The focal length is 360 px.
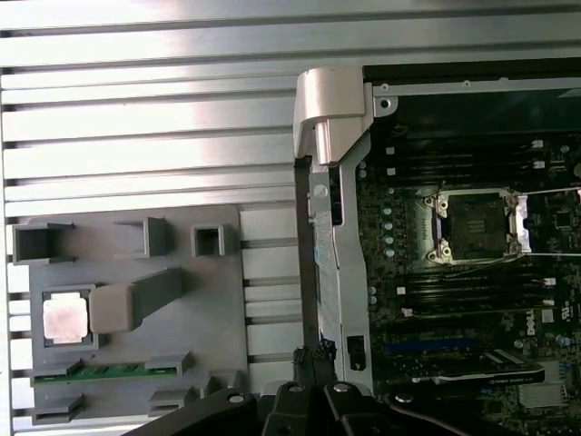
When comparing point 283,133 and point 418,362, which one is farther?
point 283,133

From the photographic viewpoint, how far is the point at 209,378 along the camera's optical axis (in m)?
0.351

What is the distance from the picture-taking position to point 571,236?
1.194 ft

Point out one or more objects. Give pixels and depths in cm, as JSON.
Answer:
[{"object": "green memory stick", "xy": [110, 371], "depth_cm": 35.2}, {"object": "cpu", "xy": [66, 320], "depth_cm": 35.1}, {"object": "bare black socket", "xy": [477, 228], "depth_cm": 36.0}]

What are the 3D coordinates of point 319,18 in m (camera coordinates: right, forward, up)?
(0.032, 0.385, 0.220)

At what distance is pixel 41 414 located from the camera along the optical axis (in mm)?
346

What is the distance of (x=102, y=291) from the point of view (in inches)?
9.10

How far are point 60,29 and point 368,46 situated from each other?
331mm

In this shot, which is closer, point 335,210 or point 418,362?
point 335,210

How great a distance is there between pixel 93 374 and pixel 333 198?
296 mm

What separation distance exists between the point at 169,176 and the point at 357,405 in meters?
0.329

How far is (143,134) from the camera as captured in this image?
379 mm

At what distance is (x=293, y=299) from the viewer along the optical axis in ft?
1.236

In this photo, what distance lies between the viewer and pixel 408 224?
1.171ft

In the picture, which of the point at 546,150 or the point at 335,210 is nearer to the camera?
the point at 335,210

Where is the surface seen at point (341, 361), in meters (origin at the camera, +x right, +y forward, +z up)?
(0.031, 0.212, -0.082)

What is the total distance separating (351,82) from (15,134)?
36.8 cm

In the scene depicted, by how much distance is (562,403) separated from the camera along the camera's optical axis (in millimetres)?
355
